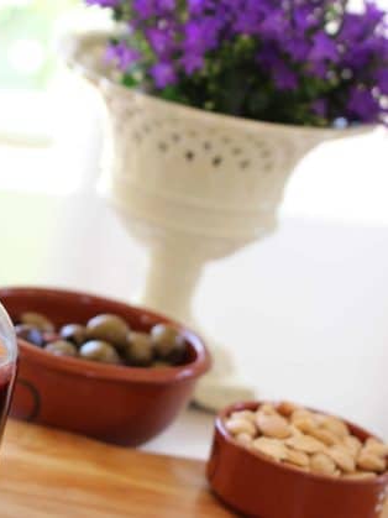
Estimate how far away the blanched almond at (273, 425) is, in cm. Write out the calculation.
Endpoints: (255, 424), (290, 429)
True span ~ 2.3 cm
Span in the image = sqrt((290 - 255)**2 + (429 - 424)**2) = 35 px
Focal length ~ 2160 px
Depth = focal length * true span / span in the image = 2160 * 2.3 / 35 = 141.9 cm
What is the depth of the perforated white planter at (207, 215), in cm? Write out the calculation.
Endpoints: (311, 127), (207, 409)
True span ~ 21.5 cm
Span in the image = sqrt((311 - 207)**2 + (409 - 127)**2) = 301 px
Depth = focal length * true span / span in the image = 2160 * 21.5 / 301 = 154.3 cm
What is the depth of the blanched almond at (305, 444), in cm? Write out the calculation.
Endpoints: (287, 438), (324, 450)
True span ~ 2.5 cm
Span in the image = sqrt((324 - 287)**2 + (450 - 438)**2) = 39 px
Depth = focal length * true span / span in the image = 2160 * 2.5 / 39 = 138.5 cm
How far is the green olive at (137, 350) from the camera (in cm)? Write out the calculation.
Endpoints: (139, 331), (139, 365)
True span ~ 2.2 cm
Span in the image = 365 - 331 = 34 px
Depth = focal length * true span / span in the image = 2160 * 2.2 / 34 = 139.8 cm
